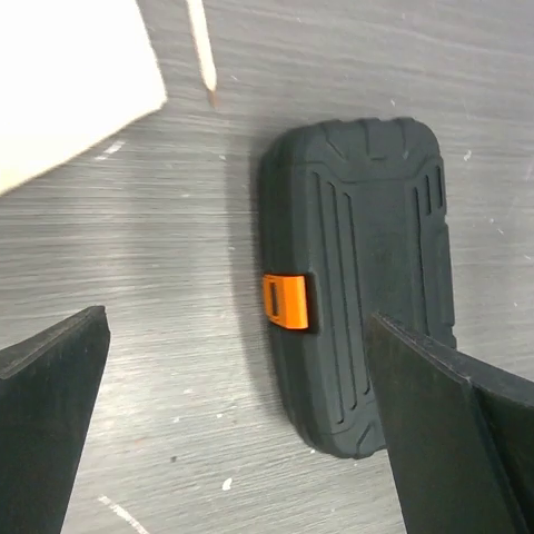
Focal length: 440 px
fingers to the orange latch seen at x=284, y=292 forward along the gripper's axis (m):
0.10
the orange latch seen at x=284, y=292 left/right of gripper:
right
